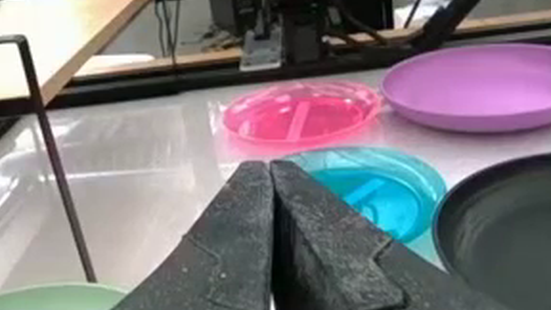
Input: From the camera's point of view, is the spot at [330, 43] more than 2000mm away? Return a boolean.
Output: False
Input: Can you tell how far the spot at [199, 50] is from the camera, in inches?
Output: 34.6in.
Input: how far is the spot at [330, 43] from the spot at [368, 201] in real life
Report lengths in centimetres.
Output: 36.1cm.
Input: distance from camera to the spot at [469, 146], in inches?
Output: 20.9in.
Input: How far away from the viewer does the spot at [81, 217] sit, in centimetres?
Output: 50.7cm.
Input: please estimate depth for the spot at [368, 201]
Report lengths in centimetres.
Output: 46.8cm.
